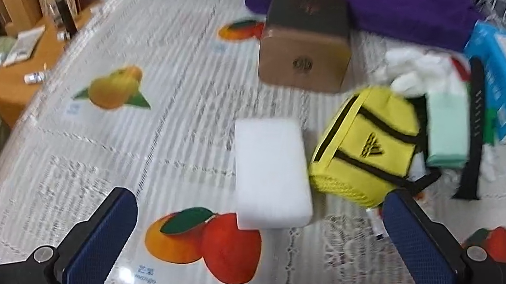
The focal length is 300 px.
(1) What's the actual width across the white sponge block?
Solution: Somewhere near 4.9 cm.
(2) what is distance of the purple towel to the camera
Solution: Roughly 41.7 cm from the viewpoint.
(3) Need depth of the yellow pouch from the camera.
Solution: Close to 22.2 cm.
